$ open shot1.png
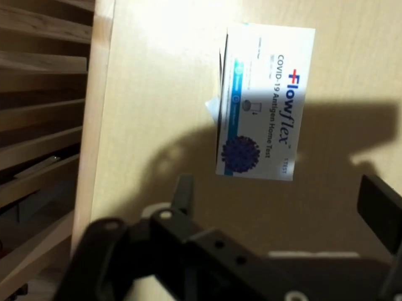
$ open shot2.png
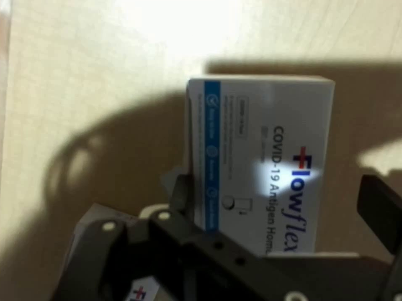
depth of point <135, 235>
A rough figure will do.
0.11 m

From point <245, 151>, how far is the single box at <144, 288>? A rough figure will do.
0.13 m

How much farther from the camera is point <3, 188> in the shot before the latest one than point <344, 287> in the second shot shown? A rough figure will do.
0.31 m

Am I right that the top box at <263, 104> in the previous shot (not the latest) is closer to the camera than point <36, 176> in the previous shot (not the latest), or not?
yes

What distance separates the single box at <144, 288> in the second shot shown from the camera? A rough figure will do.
0.21 m

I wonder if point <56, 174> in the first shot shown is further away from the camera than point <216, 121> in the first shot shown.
yes

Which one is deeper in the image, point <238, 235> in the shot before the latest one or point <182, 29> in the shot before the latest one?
point <238, 235> in the shot before the latest one

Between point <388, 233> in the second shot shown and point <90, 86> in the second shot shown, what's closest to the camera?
point <388, 233> in the second shot shown

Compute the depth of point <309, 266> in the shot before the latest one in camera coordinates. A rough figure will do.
0.09 m

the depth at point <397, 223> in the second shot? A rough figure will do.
0.12 m

